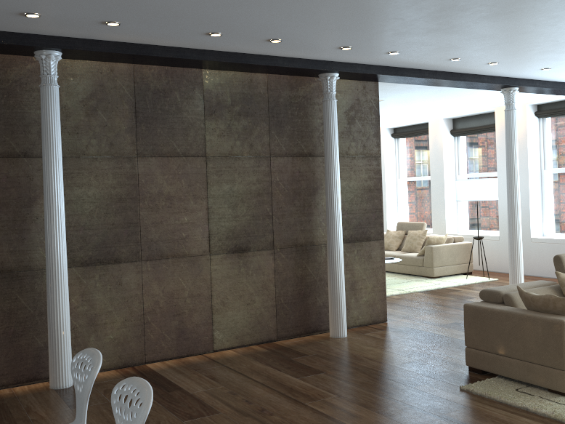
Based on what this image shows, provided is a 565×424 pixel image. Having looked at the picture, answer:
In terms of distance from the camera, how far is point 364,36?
5.79 m

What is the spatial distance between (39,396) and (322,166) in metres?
3.73

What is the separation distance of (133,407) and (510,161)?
7112 mm

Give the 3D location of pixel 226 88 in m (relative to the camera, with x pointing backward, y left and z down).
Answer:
(-6.71, 0.58, -1.29)

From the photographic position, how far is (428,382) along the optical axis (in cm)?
530

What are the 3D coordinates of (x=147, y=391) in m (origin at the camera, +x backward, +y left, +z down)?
(-2.62, 0.54, 0.72)

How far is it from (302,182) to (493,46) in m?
2.45

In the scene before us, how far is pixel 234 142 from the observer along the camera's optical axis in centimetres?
675

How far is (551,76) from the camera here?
328 inches

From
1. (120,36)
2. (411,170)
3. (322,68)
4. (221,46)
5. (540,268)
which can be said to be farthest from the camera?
(411,170)

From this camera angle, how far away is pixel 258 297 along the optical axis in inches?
272

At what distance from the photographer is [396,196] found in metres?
14.7

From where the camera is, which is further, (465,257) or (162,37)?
(465,257)

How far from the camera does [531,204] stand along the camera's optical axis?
11.2 meters

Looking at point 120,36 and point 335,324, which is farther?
point 335,324

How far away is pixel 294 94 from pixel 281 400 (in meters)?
3.48

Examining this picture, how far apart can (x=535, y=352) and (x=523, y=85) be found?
4584 millimetres

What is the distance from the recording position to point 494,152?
12.2m

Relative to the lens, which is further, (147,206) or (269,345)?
(269,345)

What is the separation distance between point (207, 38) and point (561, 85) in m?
5.49

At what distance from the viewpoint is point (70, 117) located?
5910mm

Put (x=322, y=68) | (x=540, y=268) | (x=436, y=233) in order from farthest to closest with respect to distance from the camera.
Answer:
(x=436, y=233), (x=540, y=268), (x=322, y=68)

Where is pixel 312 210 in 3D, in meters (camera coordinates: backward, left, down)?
(-7.25, -0.34, -0.02)
